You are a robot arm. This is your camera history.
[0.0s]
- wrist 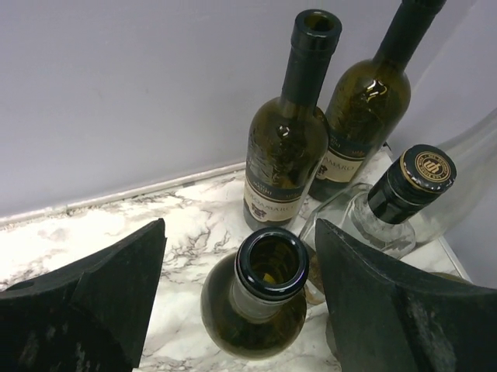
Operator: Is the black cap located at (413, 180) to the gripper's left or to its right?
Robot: right
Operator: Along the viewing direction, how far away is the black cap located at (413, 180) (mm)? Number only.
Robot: 151
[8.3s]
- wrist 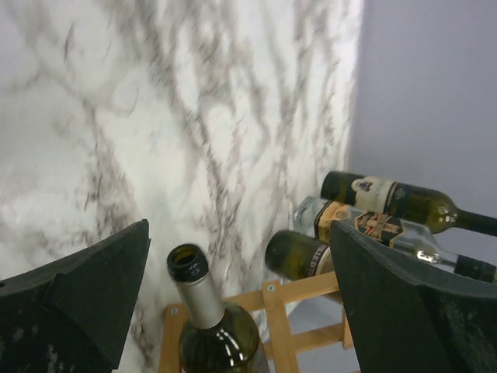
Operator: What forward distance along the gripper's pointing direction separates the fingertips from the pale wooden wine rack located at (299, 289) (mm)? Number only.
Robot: 48
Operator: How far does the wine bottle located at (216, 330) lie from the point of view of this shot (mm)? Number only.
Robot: 247
